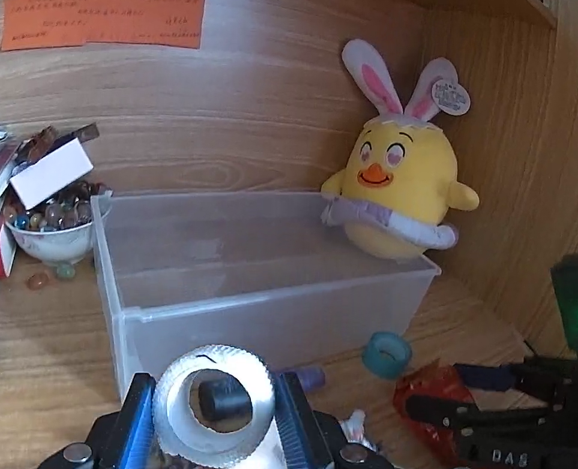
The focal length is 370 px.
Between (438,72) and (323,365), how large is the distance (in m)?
0.400

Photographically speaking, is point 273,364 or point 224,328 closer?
point 224,328

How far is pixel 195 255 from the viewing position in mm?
348

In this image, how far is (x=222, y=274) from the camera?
0.344 metres

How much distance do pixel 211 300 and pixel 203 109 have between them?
0.273m

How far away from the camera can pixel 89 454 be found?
62 millimetres

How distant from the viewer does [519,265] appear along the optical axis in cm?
38.2

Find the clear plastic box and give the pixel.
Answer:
[338, 287]

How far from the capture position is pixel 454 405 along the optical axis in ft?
0.626

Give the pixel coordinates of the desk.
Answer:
(26, 401)

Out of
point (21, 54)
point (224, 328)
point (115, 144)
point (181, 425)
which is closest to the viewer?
point (181, 425)

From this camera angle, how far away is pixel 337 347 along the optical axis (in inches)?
10.89

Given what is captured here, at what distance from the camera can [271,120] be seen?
0.437 meters

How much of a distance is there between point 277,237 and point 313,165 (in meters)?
0.150

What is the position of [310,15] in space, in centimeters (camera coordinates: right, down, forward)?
(3.8, -26.8, 39.5)

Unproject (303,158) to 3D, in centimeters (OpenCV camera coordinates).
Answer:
(2.1, -10.1, 48.3)

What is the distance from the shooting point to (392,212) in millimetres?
380

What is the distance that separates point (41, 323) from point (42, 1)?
310mm

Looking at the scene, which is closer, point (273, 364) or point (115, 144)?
point (273, 364)
